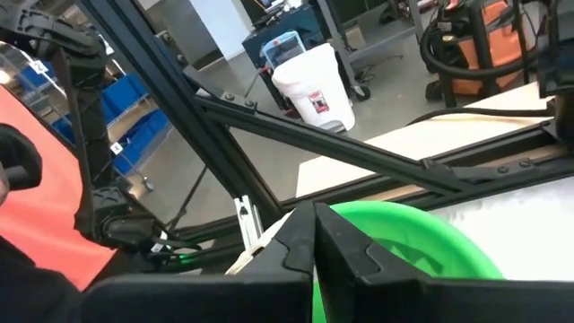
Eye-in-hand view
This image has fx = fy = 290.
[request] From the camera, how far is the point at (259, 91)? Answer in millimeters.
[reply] 3330 mm
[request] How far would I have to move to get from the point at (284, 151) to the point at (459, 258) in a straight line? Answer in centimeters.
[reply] 221.1 cm
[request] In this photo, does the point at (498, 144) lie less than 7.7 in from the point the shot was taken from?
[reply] no
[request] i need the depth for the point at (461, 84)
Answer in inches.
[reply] 65.0 in
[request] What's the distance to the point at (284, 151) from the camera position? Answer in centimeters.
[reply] 235.4 cm
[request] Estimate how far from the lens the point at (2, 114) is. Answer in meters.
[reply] 1.571 m
